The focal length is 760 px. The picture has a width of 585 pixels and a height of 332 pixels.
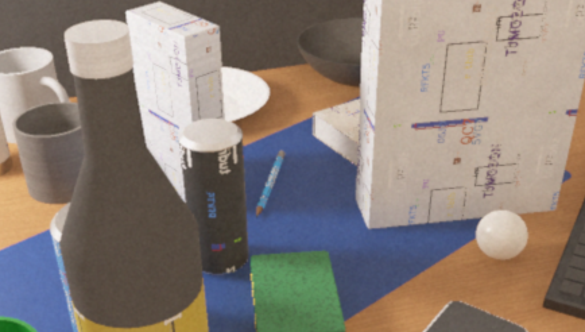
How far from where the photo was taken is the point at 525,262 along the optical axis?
69.4cm

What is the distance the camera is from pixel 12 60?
3.045 feet

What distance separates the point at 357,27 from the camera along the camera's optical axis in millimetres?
1107

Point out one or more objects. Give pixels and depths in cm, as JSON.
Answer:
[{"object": "can", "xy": [216, 192], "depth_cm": 63.2}, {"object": "bottle", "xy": [136, 284], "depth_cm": 38.9}]

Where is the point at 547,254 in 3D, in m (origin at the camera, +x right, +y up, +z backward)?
(0.234, -0.081, -0.705)

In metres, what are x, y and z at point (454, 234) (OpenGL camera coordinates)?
(0.155, -0.065, -0.733)

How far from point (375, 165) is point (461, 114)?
8.8 cm

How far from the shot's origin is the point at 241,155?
25.11 inches

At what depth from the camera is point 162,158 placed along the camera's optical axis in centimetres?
78.8

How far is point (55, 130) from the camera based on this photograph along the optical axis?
828mm

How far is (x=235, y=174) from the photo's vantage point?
63.4cm

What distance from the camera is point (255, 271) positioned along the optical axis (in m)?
0.645

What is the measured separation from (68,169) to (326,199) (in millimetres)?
266
